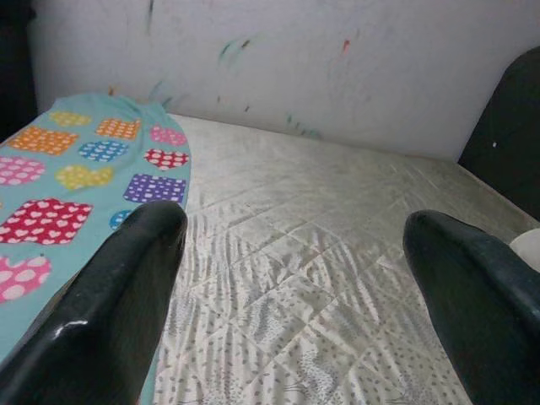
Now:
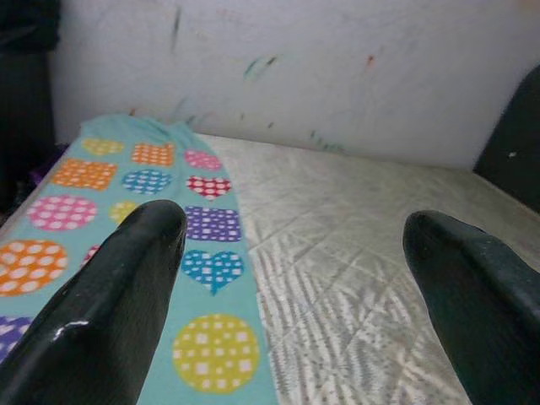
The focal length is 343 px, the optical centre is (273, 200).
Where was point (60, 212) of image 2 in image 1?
[7, 170]
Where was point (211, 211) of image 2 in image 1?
[160, 179]
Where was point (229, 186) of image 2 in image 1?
[186, 160]
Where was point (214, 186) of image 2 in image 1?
[172, 158]
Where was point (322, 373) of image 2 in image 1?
[218, 321]
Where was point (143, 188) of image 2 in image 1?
[99, 156]
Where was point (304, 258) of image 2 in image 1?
[240, 225]
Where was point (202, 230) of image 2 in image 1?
[143, 194]
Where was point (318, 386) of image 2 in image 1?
[209, 332]
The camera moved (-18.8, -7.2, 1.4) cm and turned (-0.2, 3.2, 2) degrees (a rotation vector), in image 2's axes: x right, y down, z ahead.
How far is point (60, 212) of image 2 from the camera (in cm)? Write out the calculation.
Match in image 1: (7, 170)
Lens distortion: small
Corrected for the turn = (7, 170) rotated by (0.2, -3.2, -2) degrees = (-26, 177)
Parallax in x = -26 - 60 = -86 px
Pixels from centre = -26 - 273 = -299 px
Depth = (focal length * move right - pixels from centre * move ahead) / parallax = (343 * (-18.8) - (-299) * 1.4) / (-86) = (-6448.4 - (-418.6)) / (-86) = -6029.8 / (-86) = 70.1 cm
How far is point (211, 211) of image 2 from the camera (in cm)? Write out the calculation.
Match in image 1: (160, 179)
Lens distortion: small
Corrected for the turn = (160, 179) rotated by (0.2, -3.2, -2) degrees = (138, 182)
Parallax in x = 138 - 211 = -73 px
Pixels from centre = 138 - 273 = -135 px
Depth = (focal length * move right - pixels from centre * move ahead) / parallax = (343 * (-18.8) - (-135) * 1.4) / (-73) = (-6448.4 - (-189)) / (-73) = -6259.4 / (-73) = 85.7 cm
